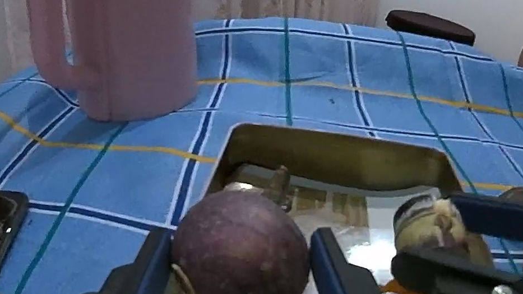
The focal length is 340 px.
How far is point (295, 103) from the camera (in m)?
0.355
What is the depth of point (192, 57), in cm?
35.3
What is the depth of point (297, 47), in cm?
40.2
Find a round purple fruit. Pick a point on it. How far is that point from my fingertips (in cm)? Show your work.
Where the fingertips would meet: at (239, 238), depth: about 13.1 cm
Round purple fruit: at (242, 265), depth: about 9.8 cm
Ahead = object depth - fingertip depth = 9.8 - 13.1 = -3.3 cm
Right of the fingertips: about 0.1 cm
Down from the fingertips: about 0.0 cm
Straight-line distance = sqrt(ahead^2 + right^2 + down^2) = sqrt((-3.3)^2 + 0.1^2 + 0.0^2) = 3.3 cm
